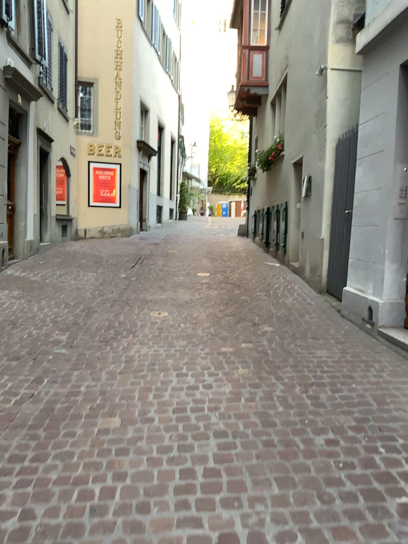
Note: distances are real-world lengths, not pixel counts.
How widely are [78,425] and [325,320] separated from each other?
299cm

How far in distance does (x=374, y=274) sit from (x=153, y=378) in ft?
7.87

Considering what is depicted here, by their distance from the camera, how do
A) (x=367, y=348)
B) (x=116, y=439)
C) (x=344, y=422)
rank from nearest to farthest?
1. (x=116, y=439)
2. (x=344, y=422)
3. (x=367, y=348)

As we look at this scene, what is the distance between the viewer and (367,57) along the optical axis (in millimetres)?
4488

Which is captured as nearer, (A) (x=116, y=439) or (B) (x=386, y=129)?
(A) (x=116, y=439)

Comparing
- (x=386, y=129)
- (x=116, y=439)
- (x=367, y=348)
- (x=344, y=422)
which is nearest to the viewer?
(x=116, y=439)

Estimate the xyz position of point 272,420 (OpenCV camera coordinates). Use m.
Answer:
(0.40, 0.89, 2.59)

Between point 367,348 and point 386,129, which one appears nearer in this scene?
point 367,348

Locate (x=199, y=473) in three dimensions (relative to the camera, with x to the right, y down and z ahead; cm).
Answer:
(-2, 97, 210)

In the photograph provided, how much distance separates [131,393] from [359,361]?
5.87 feet

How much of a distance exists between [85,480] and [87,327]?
2479 mm

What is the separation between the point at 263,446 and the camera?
91.3 inches

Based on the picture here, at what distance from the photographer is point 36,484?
2053 mm

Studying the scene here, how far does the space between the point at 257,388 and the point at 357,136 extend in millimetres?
3036

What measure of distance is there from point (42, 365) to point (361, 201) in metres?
3.40

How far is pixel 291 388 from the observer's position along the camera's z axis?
119 inches

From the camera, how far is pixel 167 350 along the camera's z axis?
3.82 meters

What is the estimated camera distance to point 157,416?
2.66 metres

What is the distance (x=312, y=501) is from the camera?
6.23 feet

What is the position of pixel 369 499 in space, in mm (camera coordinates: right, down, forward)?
(707, 990, 1911)

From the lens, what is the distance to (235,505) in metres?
1.88

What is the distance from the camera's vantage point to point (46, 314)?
4801 mm
